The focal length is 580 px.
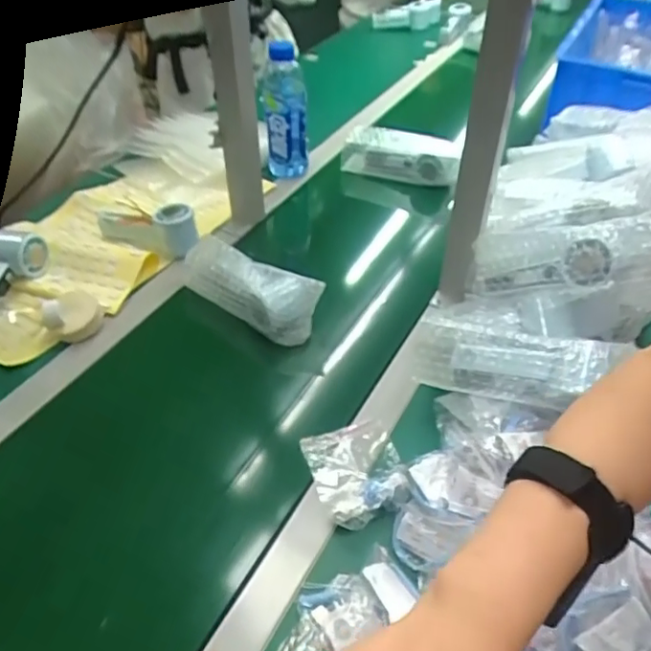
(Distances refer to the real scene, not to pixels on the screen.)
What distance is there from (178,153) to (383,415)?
0.559 m

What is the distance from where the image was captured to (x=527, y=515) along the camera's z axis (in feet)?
0.985

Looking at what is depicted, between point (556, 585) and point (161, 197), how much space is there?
0.774m

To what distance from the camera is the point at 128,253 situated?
2.491 feet

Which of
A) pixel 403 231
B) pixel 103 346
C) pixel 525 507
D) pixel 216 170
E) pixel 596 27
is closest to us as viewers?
pixel 525 507

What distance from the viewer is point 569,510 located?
0.295 meters

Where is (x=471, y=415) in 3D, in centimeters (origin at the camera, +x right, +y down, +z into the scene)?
(14.5, 9.0, 57.0)

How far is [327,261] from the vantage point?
4.131 feet

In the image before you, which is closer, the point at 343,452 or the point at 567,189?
the point at 343,452

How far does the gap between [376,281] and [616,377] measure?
3.123ft

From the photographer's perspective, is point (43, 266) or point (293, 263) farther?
point (293, 263)

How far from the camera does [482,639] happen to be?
0.856ft

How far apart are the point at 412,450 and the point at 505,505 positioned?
271mm

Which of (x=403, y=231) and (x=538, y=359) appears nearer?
(x=538, y=359)

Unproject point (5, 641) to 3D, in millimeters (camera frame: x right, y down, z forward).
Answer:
(-464, 458, 834)

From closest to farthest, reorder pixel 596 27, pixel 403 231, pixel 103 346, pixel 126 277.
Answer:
pixel 103 346
pixel 126 277
pixel 403 231
pixel 596 27

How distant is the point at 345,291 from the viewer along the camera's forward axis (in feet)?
4.447

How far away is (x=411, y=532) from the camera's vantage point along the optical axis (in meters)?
0.509

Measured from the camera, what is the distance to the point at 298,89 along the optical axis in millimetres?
868

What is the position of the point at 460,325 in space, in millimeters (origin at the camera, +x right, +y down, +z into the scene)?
(132, 0, 564)

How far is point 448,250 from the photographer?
1.155 meters

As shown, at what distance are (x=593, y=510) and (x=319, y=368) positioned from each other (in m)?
0.460

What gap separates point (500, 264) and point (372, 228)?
50.9 centimetres
